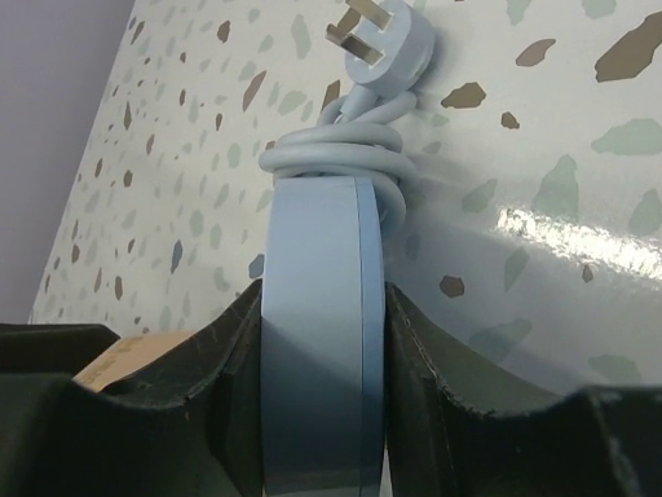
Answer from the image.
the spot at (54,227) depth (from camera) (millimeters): 562
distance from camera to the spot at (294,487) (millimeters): 115
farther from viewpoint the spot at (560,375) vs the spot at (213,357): spot at (560,375)
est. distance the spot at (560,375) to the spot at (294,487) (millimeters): 87
